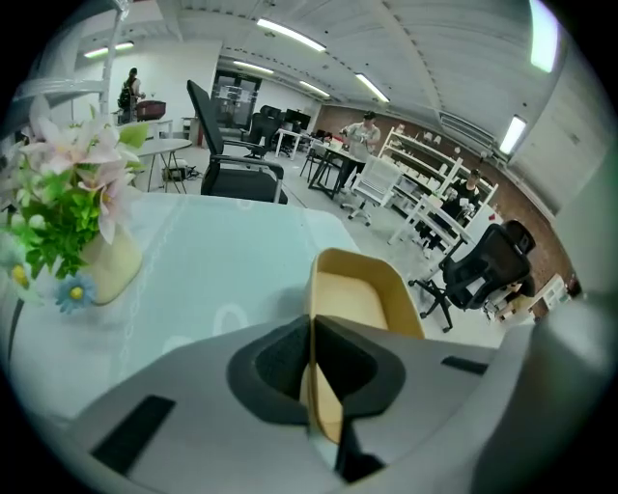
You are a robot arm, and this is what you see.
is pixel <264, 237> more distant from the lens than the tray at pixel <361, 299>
Yes
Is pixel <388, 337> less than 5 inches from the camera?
Yes
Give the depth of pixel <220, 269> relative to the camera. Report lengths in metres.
Around 0.179 metres
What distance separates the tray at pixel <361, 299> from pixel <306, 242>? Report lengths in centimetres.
Around 15.4 centimetres
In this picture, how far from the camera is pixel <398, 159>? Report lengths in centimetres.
Around 350.1 centimetres
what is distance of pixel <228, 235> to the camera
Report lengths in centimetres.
Around 22.2 centimetres
